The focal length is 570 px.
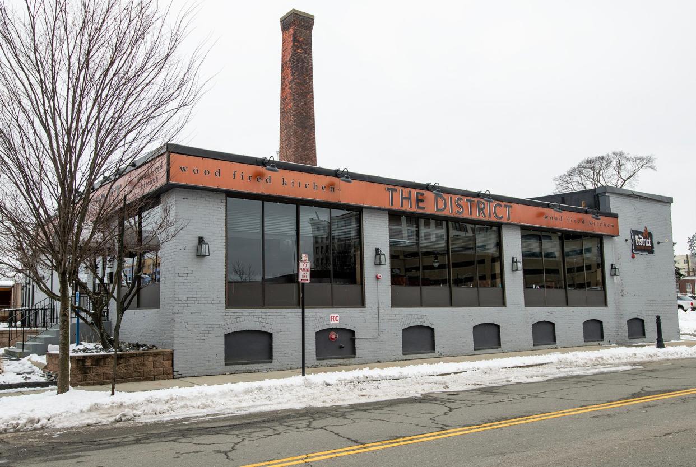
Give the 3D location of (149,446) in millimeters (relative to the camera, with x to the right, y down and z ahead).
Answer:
(-2671, 2867, 7750)

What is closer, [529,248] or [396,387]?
[396,387]

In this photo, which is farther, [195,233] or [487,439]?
[195,233]

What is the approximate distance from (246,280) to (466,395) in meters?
7.18

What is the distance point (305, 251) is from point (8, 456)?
11.0 metres

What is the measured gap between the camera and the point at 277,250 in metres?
17.1

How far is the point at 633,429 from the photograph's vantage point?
26.6 feet

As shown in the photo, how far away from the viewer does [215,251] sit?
1575cm

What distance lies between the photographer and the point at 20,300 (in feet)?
115

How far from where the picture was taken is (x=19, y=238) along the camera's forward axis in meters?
11.2

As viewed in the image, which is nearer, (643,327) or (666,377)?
(666,377)

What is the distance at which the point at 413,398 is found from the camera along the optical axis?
11781 mm

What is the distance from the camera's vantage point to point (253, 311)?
16.2 metres

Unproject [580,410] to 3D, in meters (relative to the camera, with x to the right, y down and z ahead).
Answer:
(3.94, 3.00, 9.73)

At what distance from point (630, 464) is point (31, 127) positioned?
1082 cm

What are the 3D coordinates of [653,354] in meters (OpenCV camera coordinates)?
(10.82, 4.28, 20.38)

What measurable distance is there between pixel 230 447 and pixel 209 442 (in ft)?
1.68

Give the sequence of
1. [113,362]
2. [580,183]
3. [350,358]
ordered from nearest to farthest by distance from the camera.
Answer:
[113,362]
[350,358]
[580,183]

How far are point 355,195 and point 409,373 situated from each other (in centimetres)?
607

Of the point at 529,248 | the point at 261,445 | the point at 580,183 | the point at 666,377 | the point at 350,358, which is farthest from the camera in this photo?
the point at 580,183

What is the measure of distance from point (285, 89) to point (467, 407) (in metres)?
17.9

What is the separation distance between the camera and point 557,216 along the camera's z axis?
24688 millimetres

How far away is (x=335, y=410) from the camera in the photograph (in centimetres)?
1045
